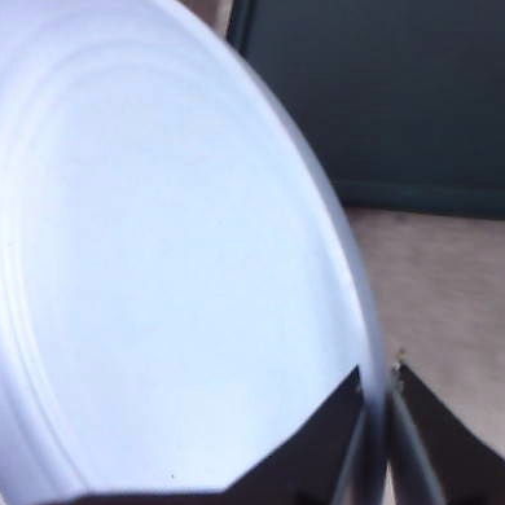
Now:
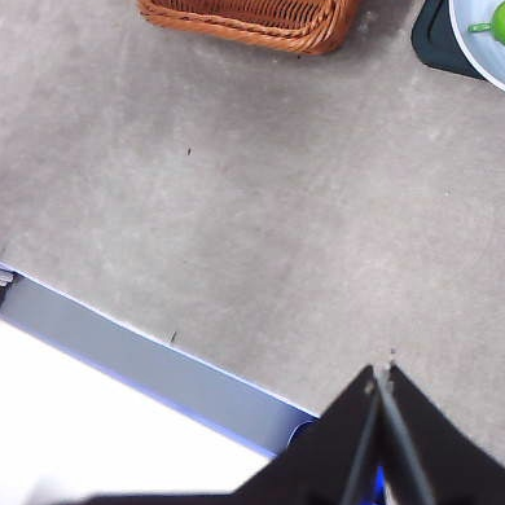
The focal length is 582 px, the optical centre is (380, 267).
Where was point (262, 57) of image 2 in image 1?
hidden
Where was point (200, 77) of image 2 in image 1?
out of view
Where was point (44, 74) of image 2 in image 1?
out of view
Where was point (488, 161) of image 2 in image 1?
hidden
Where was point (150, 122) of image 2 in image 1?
out of view
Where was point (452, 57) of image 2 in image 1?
hidden
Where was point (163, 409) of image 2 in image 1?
out of view
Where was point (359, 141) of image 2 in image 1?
hidden
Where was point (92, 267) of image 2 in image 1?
out of view
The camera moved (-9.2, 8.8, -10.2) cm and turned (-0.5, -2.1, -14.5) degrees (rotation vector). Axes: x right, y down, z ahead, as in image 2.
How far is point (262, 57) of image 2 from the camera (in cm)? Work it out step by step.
Same point in image 1: hidden, so can't triangulate
Depth ≈ 49.5 cm
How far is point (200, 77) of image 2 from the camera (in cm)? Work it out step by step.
Same point in image 1: out of view, so can't triangulate
Depth ≈ 51.5 cm
